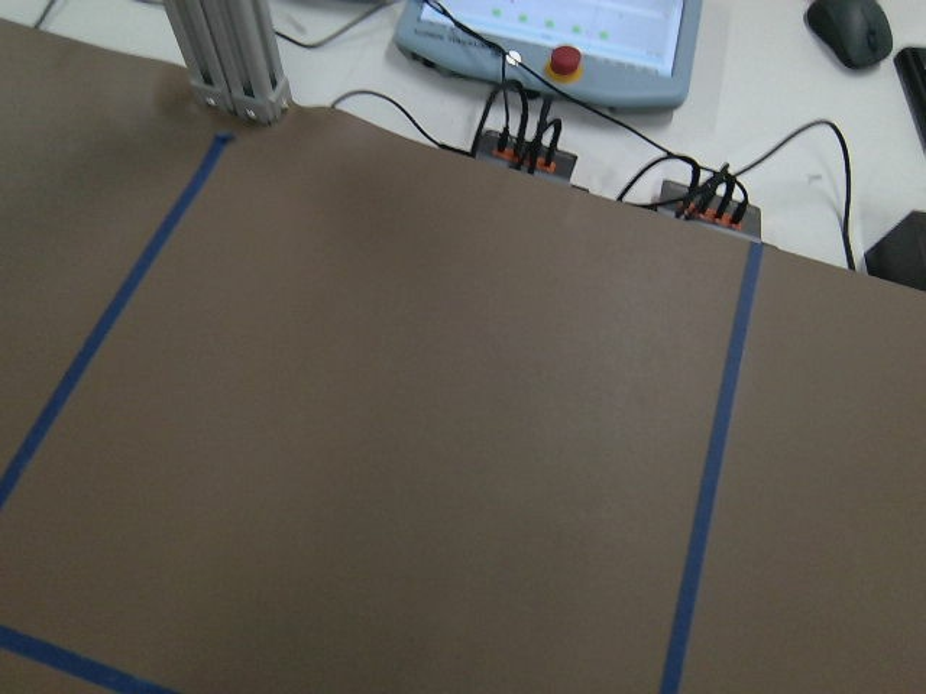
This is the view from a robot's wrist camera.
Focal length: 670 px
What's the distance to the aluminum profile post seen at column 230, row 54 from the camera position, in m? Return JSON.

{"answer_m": 0.454}

